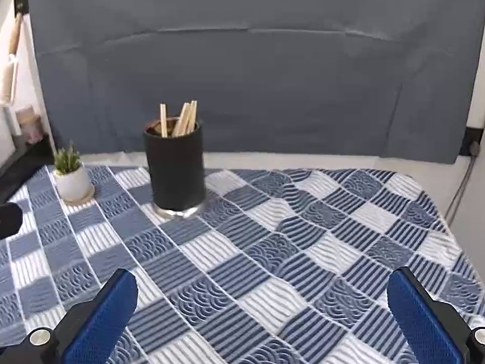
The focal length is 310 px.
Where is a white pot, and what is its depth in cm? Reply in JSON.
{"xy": [74, 186], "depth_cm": 57.3}
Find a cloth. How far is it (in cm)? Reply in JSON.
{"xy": [263, 349], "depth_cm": 35.4}
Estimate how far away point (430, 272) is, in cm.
45.4
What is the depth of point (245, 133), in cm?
75.2
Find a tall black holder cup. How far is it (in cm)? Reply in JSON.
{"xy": [176, 159], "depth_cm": 51.8}
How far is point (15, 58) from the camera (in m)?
0.574
